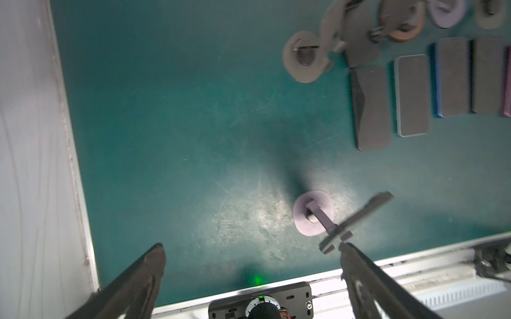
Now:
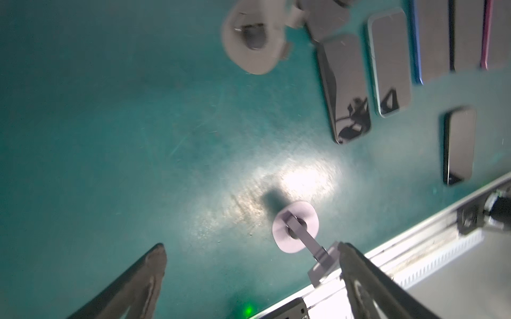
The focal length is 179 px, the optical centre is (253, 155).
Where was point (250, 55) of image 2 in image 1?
[299, 68]
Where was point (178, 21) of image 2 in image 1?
[256, 38]
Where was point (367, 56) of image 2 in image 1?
[392, 85]
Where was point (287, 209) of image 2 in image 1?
[309, 195]
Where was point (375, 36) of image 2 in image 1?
[401, 71]
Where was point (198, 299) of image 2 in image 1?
[222, 250]
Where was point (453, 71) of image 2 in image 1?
[472, 112]
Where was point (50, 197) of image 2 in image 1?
[146, 136]
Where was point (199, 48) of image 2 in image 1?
[265, 57]
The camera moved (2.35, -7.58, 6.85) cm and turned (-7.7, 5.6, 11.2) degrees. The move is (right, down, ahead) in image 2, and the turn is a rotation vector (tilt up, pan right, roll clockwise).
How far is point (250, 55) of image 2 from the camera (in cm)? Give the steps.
Same point in image 1: (299, 68)
Lens distortion: small, but non-square pixels can throw off triangulation
Depth ≈ 24.0 cm
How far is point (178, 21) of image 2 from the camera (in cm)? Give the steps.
Same point in image 1: (256, 38)
Lens distortion: small, but non-square pixels can throw off triangulation
Depth ≈ 21.3 cm
